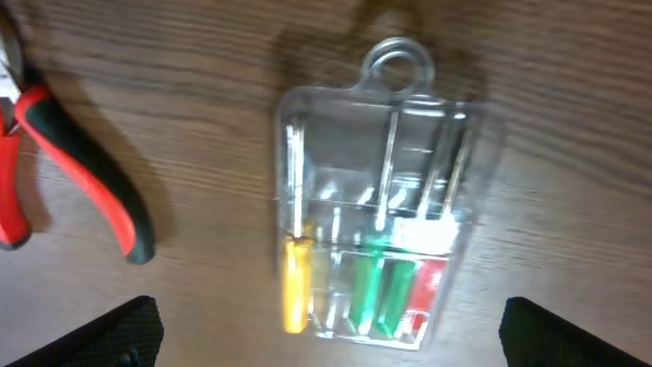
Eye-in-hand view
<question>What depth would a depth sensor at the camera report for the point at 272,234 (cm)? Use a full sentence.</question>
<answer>Relative to the camera, the point at 272,234 sits at a depth of 16.0 centimetres.</answer>
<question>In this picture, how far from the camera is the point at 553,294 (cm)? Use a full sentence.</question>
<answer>Looking through the camera, the point at 553,294 is about 16.2 centimetres away.</answer>
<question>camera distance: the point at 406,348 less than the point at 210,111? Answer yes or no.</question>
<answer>no</answer>
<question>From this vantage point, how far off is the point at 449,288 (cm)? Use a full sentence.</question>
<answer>The image puts the point at 449,288 at a depth of 16.6 centimetres.</answer>
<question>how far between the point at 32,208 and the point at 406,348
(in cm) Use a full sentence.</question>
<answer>The real-world distance between the point at 32,208 and the point at 406,348 is approximately 20.2 centimetres.</answer>
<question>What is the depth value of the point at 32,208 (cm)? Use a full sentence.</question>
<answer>The image puts the point at 32,208 at a depth of 16.7 centimetres.</answer>
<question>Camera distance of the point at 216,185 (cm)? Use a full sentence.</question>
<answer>Measured from the camera, the point at 216,185 is 15.0 centimetres away.</answer>
